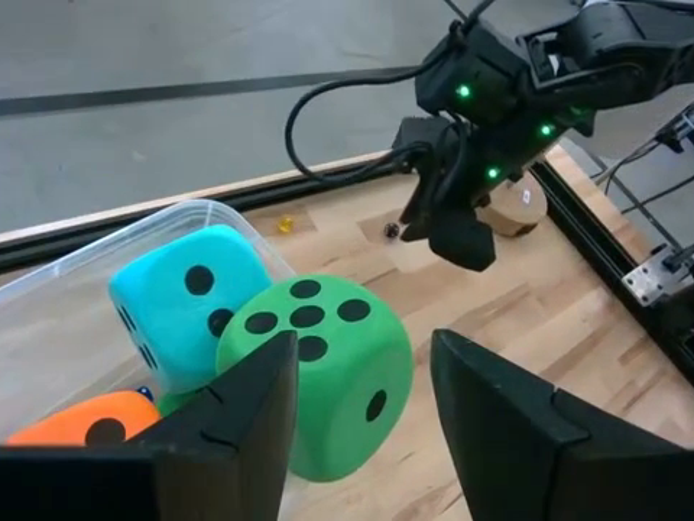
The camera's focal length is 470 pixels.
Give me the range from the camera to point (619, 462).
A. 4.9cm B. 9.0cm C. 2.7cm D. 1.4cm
A

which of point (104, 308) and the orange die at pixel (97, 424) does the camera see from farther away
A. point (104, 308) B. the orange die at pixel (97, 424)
A

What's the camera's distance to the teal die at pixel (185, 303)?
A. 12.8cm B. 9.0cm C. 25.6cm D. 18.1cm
C

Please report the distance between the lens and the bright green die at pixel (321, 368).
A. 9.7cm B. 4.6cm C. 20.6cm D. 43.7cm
C

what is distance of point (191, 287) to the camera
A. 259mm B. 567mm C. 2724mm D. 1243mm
A

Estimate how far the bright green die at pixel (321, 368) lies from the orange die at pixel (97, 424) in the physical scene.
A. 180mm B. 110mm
B

